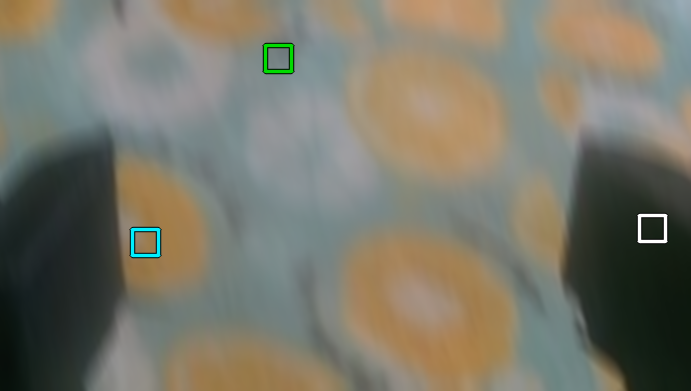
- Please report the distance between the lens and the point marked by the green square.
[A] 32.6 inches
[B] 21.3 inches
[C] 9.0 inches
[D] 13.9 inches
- [C] 9.0 inches
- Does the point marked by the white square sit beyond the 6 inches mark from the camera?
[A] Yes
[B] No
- [B] No
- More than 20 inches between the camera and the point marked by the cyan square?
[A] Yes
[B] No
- [B] No
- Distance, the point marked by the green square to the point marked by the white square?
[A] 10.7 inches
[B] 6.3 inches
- [B] 6.3 inches
